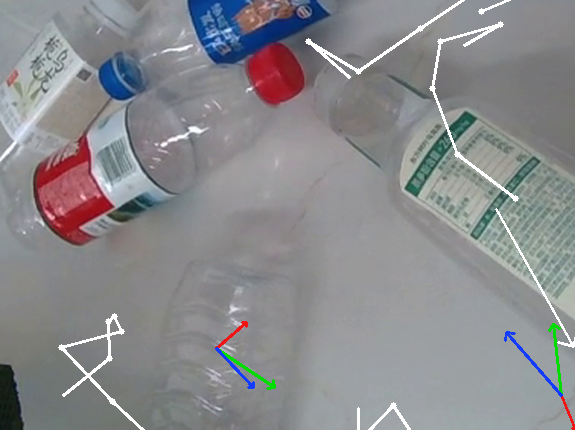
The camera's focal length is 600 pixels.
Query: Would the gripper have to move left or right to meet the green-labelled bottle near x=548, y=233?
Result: Right.
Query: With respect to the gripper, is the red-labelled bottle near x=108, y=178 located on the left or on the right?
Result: Left.
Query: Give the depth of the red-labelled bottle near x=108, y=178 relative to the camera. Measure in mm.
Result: Approximately 360 millimetres.
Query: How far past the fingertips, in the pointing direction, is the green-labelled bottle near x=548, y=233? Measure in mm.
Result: Approximately 108 millimetres.
